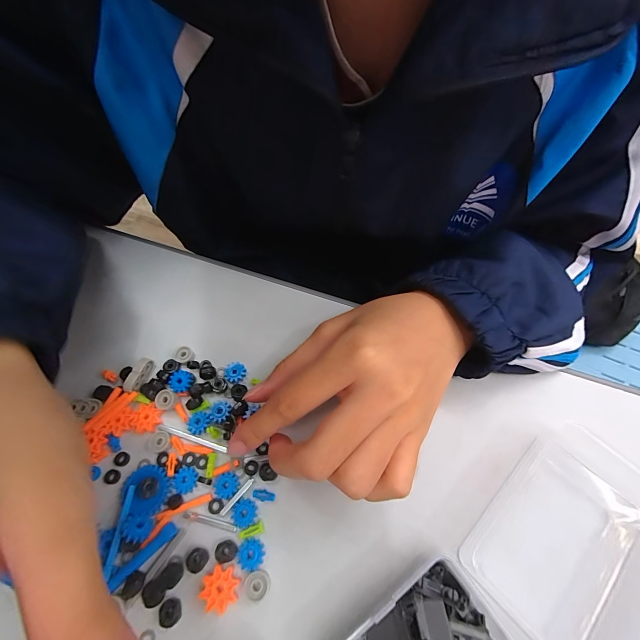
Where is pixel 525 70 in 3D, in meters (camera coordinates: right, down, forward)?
(0.095, -0.116, 0.153)

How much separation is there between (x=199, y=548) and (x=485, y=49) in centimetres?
27.8

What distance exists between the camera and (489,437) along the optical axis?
7.78 inches

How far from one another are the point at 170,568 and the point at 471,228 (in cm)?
30.7

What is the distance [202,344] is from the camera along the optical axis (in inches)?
9.10

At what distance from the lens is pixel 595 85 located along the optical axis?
0.19 meters

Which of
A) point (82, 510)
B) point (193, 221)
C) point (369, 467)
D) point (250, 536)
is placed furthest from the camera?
point (193, 221)

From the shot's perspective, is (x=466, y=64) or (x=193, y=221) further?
(x=193, y=221)

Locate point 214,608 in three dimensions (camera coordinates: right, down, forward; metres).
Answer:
(-0.050, 0.137, 0.156)

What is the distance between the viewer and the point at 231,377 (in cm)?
21.6

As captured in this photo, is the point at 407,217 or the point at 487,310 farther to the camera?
the point at 407,217

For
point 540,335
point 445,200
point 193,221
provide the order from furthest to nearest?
point 193,221, point 445,200, point 540,335

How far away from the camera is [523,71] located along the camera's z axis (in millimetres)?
153

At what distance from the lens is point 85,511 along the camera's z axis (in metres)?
0.10

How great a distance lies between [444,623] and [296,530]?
7.6cm

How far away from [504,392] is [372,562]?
0.416 feet

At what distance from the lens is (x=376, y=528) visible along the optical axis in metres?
0.17

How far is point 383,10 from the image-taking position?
0.555 feet

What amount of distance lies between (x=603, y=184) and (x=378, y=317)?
8.63 inches

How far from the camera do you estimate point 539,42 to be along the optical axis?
14.7 centimetres

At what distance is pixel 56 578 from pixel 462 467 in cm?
18.6

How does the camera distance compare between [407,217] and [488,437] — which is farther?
[407,217]

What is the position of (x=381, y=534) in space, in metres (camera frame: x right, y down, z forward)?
(0.033, 0.113, 0.172)
